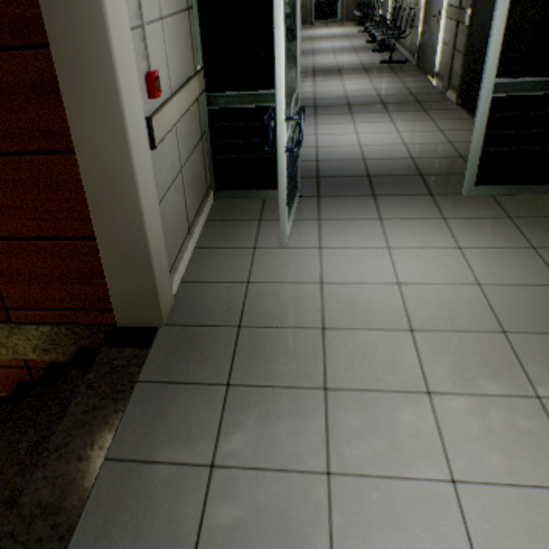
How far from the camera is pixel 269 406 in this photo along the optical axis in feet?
8.06

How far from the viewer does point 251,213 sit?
14.4ft

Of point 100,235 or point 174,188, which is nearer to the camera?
point 100,235

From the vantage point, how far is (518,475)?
2.13 metres

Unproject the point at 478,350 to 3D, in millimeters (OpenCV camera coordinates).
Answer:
(1086, 412, 2791)

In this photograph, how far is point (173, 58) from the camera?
3.33 m

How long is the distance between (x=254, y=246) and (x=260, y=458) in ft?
6.48

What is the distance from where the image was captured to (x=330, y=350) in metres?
2.81

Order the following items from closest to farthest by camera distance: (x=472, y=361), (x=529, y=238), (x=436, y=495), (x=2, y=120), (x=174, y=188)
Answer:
(x=436, y=495)
(x=2, y=120)
(x=472, y=361)
(x=174, y=188)
(x=529, y=238)

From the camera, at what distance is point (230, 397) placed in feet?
8.24

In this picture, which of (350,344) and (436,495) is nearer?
(436,495)

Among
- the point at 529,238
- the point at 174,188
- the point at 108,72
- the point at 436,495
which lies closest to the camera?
the point at 436,495

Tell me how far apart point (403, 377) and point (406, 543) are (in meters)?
0.89

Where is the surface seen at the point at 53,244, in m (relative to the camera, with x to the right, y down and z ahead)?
(-1.29, -0.17, 2.79)

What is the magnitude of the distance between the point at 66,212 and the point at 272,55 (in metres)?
2.29

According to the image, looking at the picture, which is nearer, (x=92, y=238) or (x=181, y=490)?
(x=181, y=490)

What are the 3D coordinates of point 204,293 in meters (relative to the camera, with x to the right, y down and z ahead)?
(-0.48, 0.13, 3.34)

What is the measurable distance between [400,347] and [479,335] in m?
0.47

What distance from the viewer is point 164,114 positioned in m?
2.94

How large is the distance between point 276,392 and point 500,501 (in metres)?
1.05

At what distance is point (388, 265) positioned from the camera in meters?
3.58

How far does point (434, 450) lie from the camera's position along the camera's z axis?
7.32ft

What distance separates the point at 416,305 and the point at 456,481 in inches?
49.2
